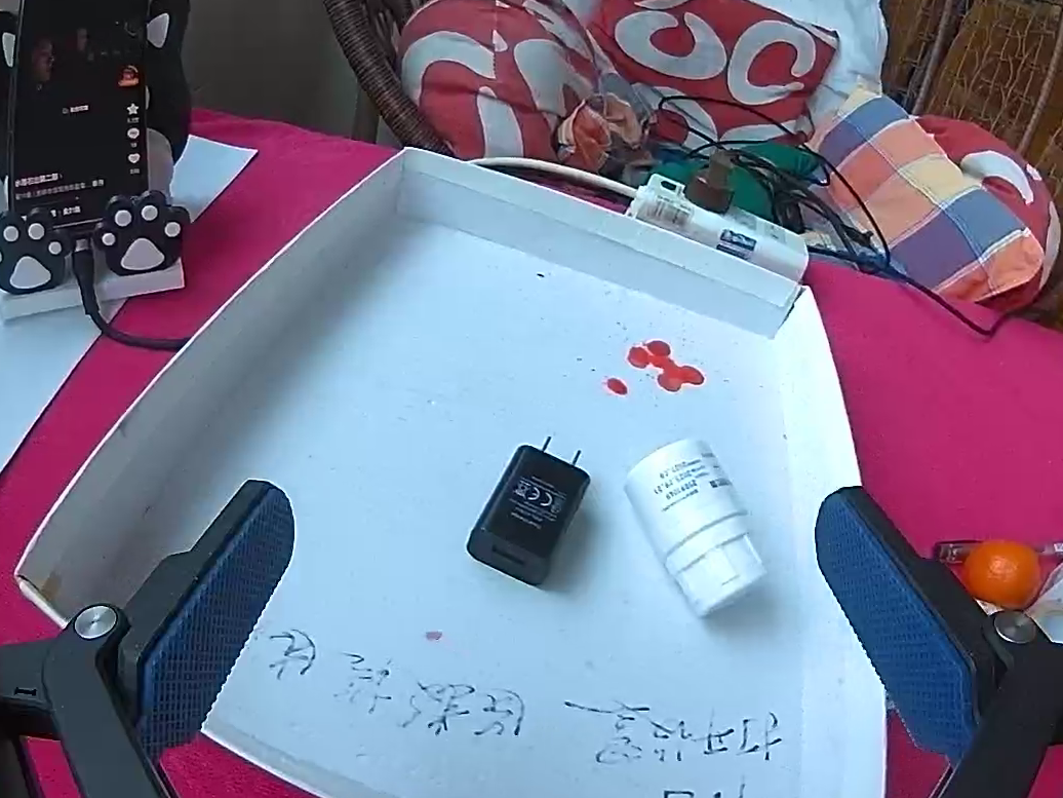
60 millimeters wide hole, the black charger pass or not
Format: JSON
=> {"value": true}
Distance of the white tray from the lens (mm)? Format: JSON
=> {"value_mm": 307}
